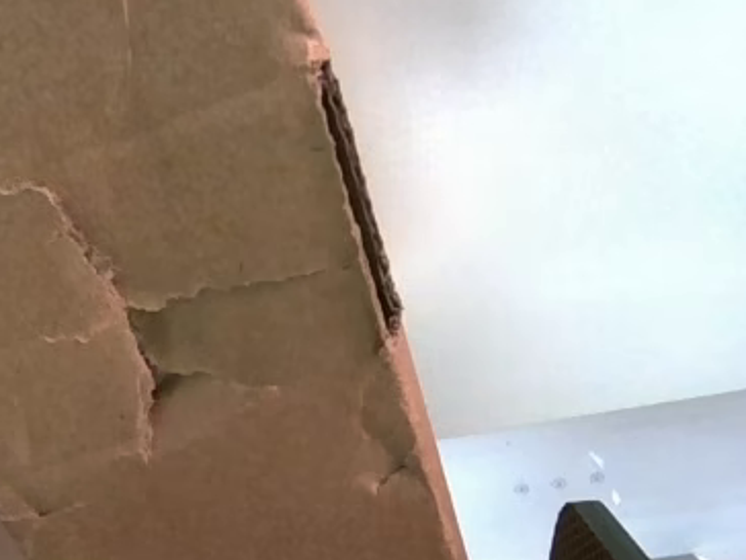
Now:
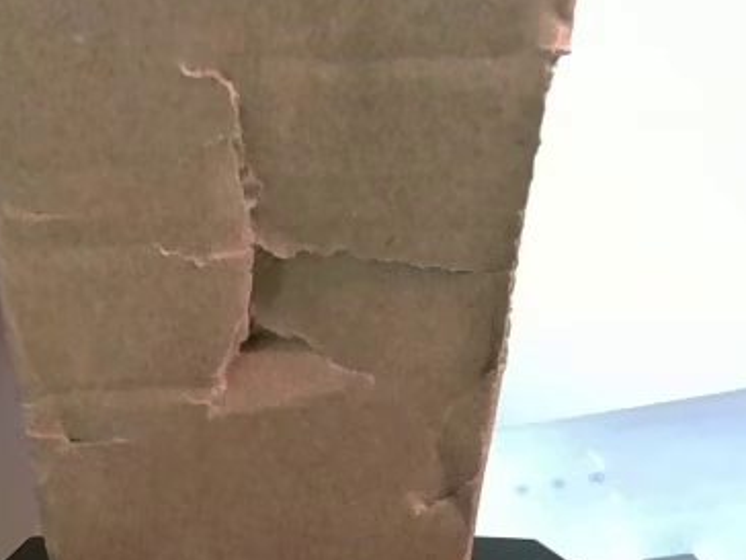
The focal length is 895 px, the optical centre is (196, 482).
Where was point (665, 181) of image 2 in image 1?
[663, 182]
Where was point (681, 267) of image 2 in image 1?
[679, 268]
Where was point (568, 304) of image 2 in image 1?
[567, 305]
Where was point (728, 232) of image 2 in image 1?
[727, 233]
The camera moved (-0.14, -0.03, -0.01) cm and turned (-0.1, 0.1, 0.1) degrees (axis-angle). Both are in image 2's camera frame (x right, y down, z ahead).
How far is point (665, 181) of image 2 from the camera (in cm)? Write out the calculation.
Same point in image 1: (663, 182)
Lens distortion: small
Corrected for the turn = (663, 182) rotated by (0.1, -0.1, -0.1) degrees = (661, 180)
Disparity in x = 661 - 665 = -4 px, too small to triangulate
Depth by eye ≈ 33.4 cm
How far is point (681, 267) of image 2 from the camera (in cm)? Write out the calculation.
Same point in image 1: (679, 268)
Lens distortion: small
Corrected for the turn = (679, 268) rotated by (0.1, -0.1, -0.1) degrees = (677, 266)
Disparity in x = 677 - 681 = -4 px, too small to triangulate
Depth by eye ≈ 35.3 cm
